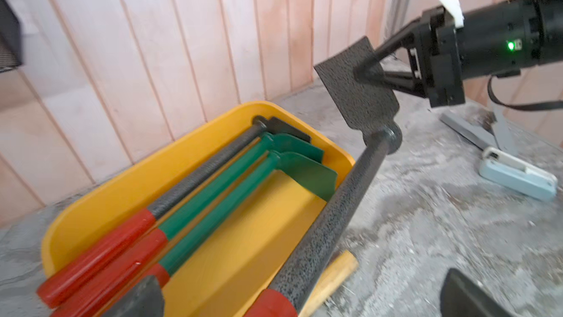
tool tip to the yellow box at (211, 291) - 30.8 centimeters
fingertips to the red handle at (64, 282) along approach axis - 11.1 centimeters
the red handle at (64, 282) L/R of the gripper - left
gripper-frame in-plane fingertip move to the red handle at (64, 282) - left by 22.1 centimeters, down by 15.7 centimeters
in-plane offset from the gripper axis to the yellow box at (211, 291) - left by 10.9 centimeters, down by 24.0 centimeters
